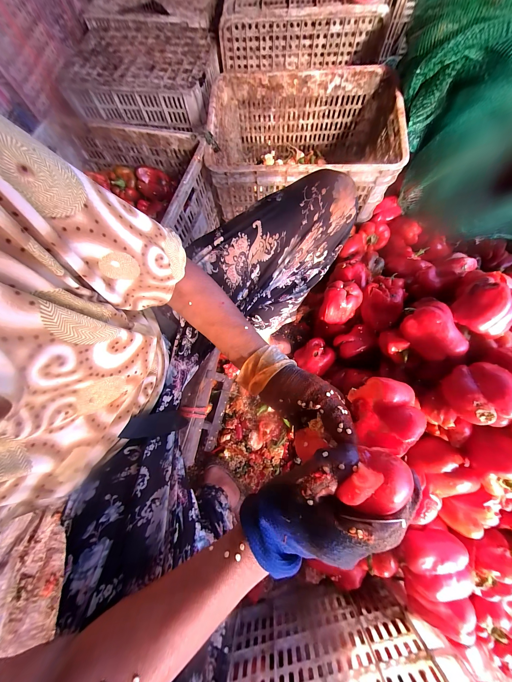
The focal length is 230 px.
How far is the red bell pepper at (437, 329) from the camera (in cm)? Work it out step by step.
Endpoints: (420, 300), (454, 359)
Actual size ≈ 13.1 cm
Size in pixels = √((454 − 420)² + (359 − 300)²) = 68 px
Distance from the camera = focal length × actual size ÷ size in pixels = 230 × 13.1 ÷ 68 = 44.3 cm
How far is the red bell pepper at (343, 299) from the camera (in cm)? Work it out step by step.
Endpoints: (322, 302), (361, 302)
Actual size ≈ 10.2 cm
Size in pixels = 361 − 322 = 39 px
Distance from the camera = focal length × actual size ÷ size in pixels = 230 × 10.2 ÷ 39 = 60.2 cm
